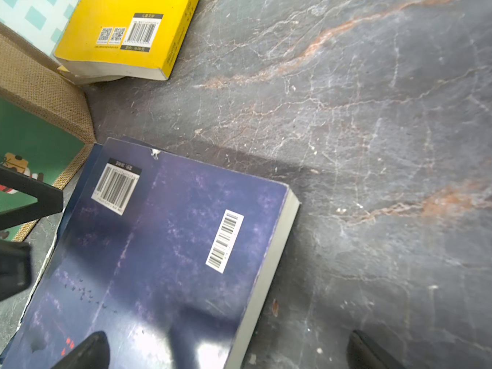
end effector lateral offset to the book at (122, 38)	Left: 0.105m.
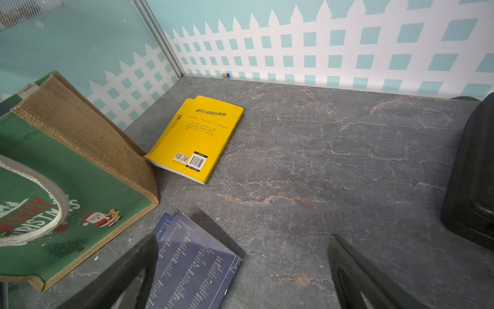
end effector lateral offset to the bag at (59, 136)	Left: 0.251m.
